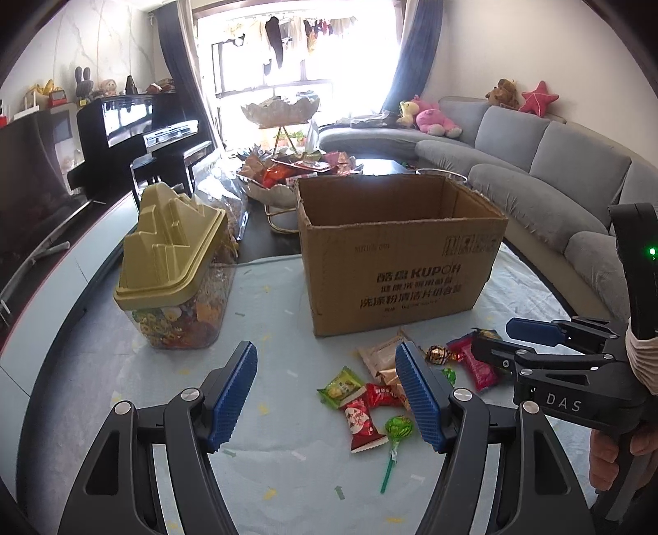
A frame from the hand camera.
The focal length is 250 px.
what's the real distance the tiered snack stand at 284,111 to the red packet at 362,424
0.567 meters

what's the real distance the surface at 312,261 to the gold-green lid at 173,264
0.154 meters

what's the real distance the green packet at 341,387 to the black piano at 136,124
2.241 meters

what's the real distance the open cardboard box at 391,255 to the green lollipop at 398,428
0.161 meters

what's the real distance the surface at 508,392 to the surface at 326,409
0.212 meters

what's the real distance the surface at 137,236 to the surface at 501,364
0.335 meters

